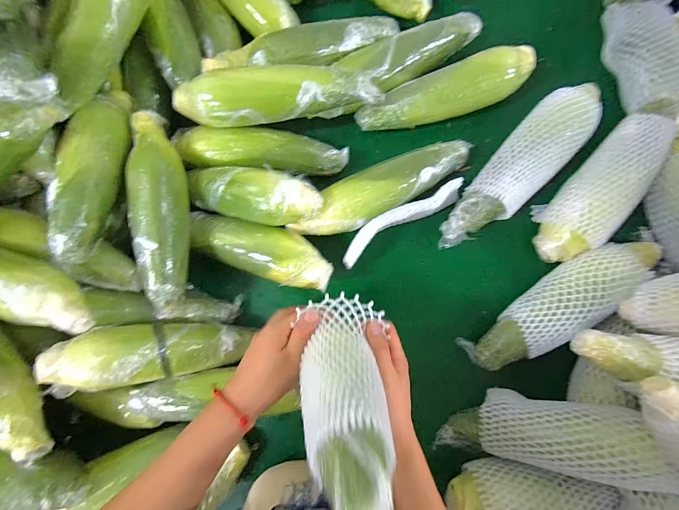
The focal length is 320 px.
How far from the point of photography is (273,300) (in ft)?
1.465

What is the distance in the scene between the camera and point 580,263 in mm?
390

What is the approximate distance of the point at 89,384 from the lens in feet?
1.071

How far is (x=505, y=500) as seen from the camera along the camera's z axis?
348 mm

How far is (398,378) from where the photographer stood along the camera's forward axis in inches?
12.90

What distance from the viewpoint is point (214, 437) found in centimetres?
27.2

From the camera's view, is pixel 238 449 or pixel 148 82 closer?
pixel 238 449

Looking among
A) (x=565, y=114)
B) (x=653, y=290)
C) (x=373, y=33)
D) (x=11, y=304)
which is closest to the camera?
(x=11, y=304)

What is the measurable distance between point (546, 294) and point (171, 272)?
44.5cm

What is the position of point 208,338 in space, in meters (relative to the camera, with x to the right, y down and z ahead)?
(-0.160, 0.101, 0.392)

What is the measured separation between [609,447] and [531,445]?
6.8cm

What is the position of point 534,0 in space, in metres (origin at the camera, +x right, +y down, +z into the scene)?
(0.323, -0.422, 0.533)

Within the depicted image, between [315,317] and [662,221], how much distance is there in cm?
46.0

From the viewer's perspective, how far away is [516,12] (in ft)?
1.820

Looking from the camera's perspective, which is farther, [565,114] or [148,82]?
[148,82]

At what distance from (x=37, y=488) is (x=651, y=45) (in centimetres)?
87.0

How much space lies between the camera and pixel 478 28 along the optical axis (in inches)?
17.74

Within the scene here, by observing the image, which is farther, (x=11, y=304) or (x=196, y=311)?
(x=196, y=311)

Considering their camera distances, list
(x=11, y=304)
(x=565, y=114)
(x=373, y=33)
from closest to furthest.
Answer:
1. (x=11, y=304)
2. (x=565, y=114)
3. (x=373, y=33)

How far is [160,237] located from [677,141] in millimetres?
633

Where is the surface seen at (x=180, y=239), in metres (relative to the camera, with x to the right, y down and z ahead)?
(-0.191, -0.018, 0.387)

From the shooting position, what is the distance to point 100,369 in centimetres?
32.8

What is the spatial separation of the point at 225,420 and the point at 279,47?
43.2 cm
